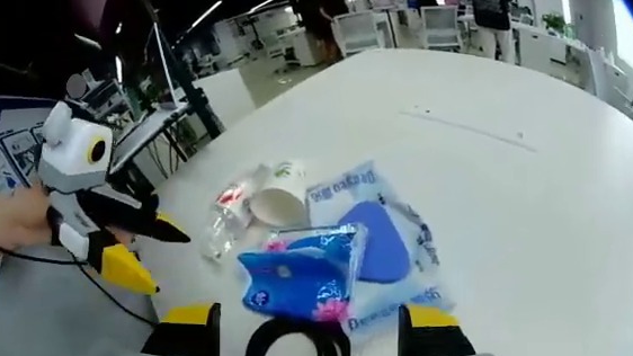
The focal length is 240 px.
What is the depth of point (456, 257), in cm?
21.4
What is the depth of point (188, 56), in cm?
439.7
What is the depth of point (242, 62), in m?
4.949
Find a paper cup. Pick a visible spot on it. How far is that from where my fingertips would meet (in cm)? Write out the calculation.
Where the fingertips would meet: pixel (325, 300), depth ≈ 12.8 cm
Paper cup: pixel (278, 203), depth ≈ 30.2 cm
Forward = object depth - fingertip depth = 30.2 - 12.8 = 17.4 cm
Right of the fingertips ≈ -4.5 cm
Down from the fingertips ≈ -5.5 cm
Total distance = √(forward² + right² + down²) = √(17.4² + (-4.5)² + (-5.5)²) = 18.8 cm
